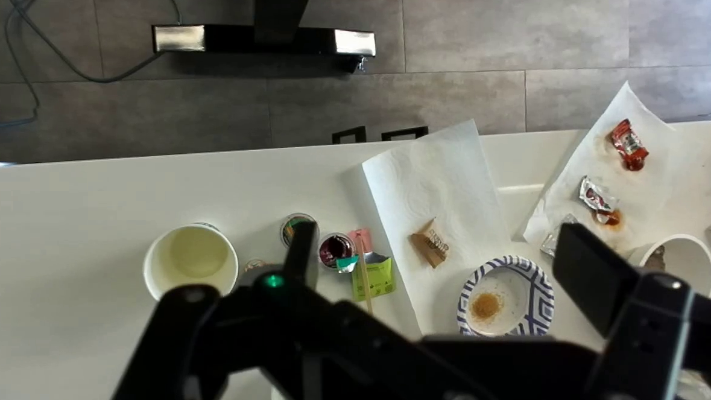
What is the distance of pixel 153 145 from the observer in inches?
50.94

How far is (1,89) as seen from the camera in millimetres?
1197

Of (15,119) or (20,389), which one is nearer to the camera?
(20,389)

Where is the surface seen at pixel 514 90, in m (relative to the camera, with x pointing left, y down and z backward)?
(-0.549, -0.381, -1.536)

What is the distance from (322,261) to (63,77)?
1.116 m

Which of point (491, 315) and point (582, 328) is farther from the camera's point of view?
point (582, 328)

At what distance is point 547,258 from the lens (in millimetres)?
671

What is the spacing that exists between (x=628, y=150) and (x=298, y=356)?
0.737 meters

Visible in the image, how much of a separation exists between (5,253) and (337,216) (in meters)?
0.379

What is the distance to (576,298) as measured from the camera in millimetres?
147

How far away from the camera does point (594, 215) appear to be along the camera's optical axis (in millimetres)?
683

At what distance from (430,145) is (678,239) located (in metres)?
0.418

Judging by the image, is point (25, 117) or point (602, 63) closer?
point (25, 117)

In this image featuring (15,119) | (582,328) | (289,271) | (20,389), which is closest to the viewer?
(289,271)

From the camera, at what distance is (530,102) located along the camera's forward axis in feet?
5.102

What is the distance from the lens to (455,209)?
62.2 cm

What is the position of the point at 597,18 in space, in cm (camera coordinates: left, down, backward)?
(-85.8, -64.6, -157.6)

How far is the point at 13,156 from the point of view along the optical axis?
1.218 metres

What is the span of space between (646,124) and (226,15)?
44.08 inches

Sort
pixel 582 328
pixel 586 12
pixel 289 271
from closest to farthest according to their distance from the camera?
pixel 289 271 < pixel 582 328 < pixel 586 12

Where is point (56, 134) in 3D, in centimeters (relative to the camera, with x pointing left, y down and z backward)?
(84.2, -18.5, -123.5)

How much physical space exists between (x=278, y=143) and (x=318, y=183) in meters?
0.845

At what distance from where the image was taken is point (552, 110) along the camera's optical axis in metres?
1.576
